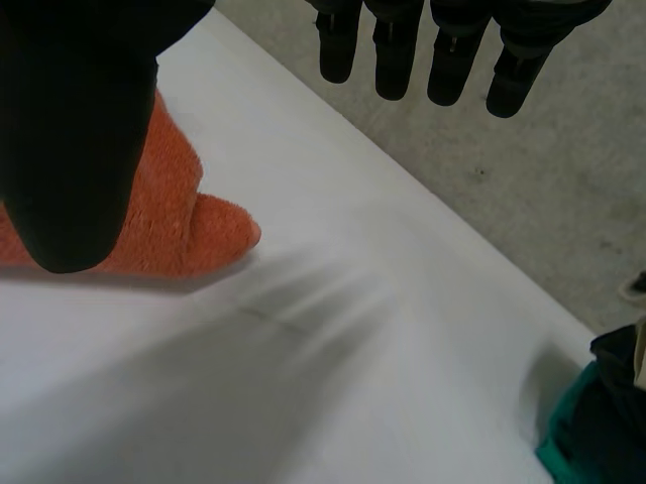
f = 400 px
From the camera's point of view, is pixel column 470, row 126 or pixel column 129, row 350 farther away? Tell me briefly. Answer: It's pixel column 470, row 126.
Give me the depth of pixel column 253, row 91. A rough figure will do. Tell me briefly. Answer: Looks like 55 cm.
How far does pixel column 268, row 354 lie from the point of view of this shot? A rough figure will do. Tell me briefly. Answer: The camera is 22 cm from pixel column 268, row 354.
